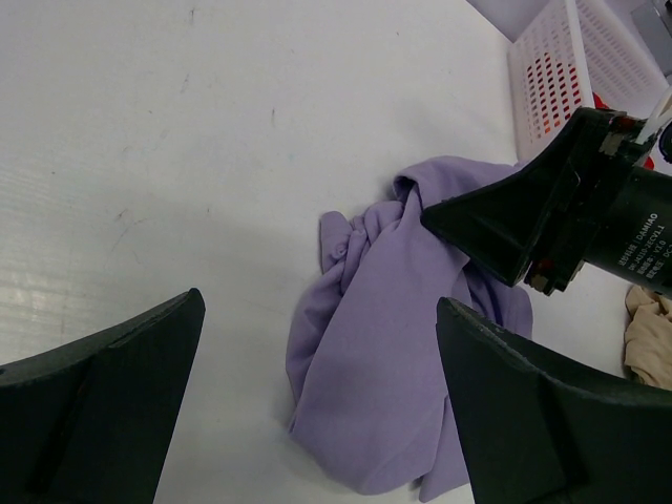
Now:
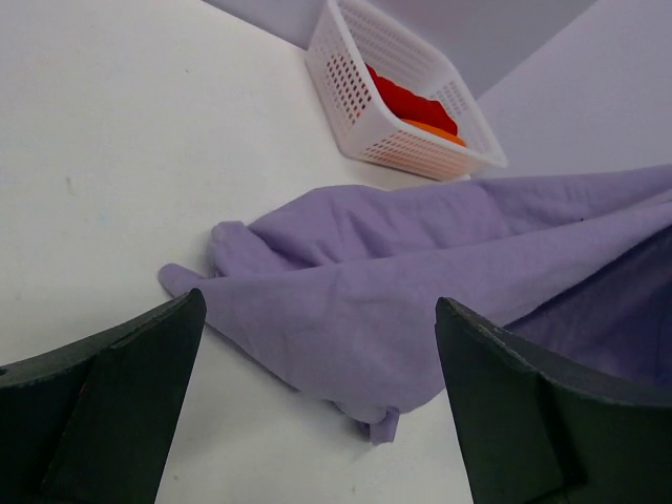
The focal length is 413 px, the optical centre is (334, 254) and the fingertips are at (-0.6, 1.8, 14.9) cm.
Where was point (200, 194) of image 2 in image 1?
[379, 160]
